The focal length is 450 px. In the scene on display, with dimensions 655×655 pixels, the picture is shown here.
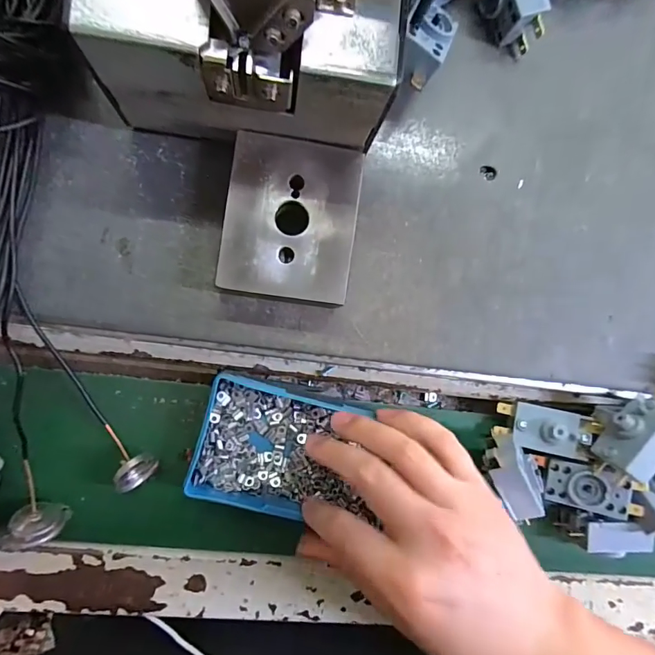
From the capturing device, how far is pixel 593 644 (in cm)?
21.2

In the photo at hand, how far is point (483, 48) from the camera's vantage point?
271 mm

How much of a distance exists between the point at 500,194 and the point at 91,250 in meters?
0.235

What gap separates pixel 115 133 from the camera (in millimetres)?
243

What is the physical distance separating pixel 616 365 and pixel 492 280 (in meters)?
0.094

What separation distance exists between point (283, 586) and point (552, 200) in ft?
0.954

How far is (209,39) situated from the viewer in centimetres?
17.1

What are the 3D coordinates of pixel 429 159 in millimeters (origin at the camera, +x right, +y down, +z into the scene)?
(60, -99, 264)

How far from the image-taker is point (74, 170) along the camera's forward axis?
0.237m

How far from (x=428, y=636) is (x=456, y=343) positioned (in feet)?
0.483

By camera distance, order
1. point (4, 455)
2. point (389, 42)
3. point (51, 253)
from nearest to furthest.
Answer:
point (389, 42), point (51, 253), point (4, 455)

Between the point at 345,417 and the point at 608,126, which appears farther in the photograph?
the point at 608,126

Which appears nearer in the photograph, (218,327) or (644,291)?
(218,327)

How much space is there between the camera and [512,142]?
273 mm

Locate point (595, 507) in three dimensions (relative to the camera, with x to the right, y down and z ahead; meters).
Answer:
(0.164, 0.111, 0.275)

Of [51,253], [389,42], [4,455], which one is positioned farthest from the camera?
[4,455]

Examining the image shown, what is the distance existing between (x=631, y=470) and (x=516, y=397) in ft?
0.241

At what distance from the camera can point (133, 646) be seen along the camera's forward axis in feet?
0.858

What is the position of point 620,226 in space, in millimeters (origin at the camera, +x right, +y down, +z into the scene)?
(183, -63, 281)

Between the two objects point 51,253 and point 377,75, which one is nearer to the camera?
point 377,75

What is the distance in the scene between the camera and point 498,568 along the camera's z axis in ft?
0.693

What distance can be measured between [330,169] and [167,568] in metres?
0.248

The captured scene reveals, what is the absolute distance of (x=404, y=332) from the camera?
26.0 cm
